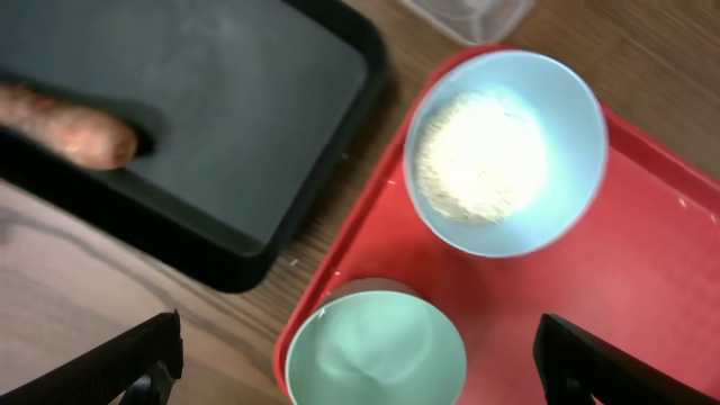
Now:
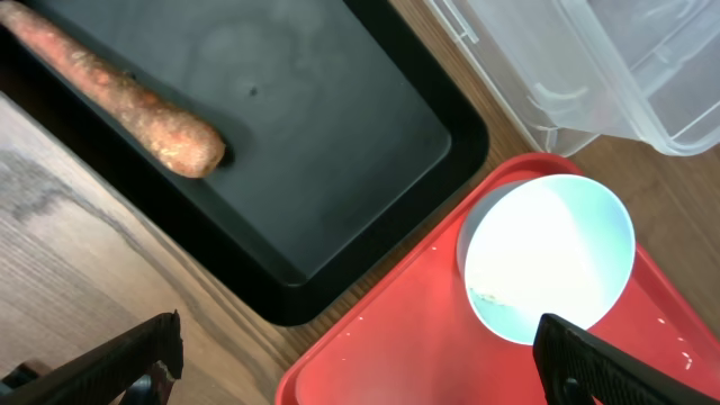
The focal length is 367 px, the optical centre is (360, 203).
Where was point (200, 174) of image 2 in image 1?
[115, 163]
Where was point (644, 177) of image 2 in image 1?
[603, 38]
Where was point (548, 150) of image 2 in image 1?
[478, 40]
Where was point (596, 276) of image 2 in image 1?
[569, 161]
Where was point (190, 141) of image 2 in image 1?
[87, 131]
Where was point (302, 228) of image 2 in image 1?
[242, 196]
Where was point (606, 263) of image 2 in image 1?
[576, 143]
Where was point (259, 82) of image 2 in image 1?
[152, 60]
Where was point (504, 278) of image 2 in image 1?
[468, 192]
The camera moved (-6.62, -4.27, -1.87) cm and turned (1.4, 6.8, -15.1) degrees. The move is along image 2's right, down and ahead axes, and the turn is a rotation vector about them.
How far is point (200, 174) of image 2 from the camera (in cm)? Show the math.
Match in image 1: (115, 163)
Lens distortion: small
Corrected for the turn = (115, 163) rotated by (-1.4, -6.8, 15.1) degrees = (68, 95)
Parallax in x = 68 - 200 = -132 px
Pixels from centre = 68 - 360 = -292 px
Depth = (focal length * move right - pixels from centre * move ahead) / parallax = (367 * (-6.62) - (-292) * (-1.87)) / (-132) = (-2429.54 - 546.04) / (-132) = -2975.58 / (-132) = 22.5 cm
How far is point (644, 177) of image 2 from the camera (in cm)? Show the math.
Match in image 1: (603, 38)
Lens distortion: small
Corrected for the turn = (603, 38) rotated by (-1.4, -6.8, 15.1) degrees = (573, 118)
Parallax in x = 573 - 644 = -71 px
Pixels from centre = 573 - 360 = 213 px
Depth = (focal length * move right - pixels from centre * move ahead) / parallax = (367 * (-6.62) - 213 * (-1.87)) / (-71) = (-2429.54 - (-398.31)) / (-71) = -2031.23 / (-71) = 28.6 cm
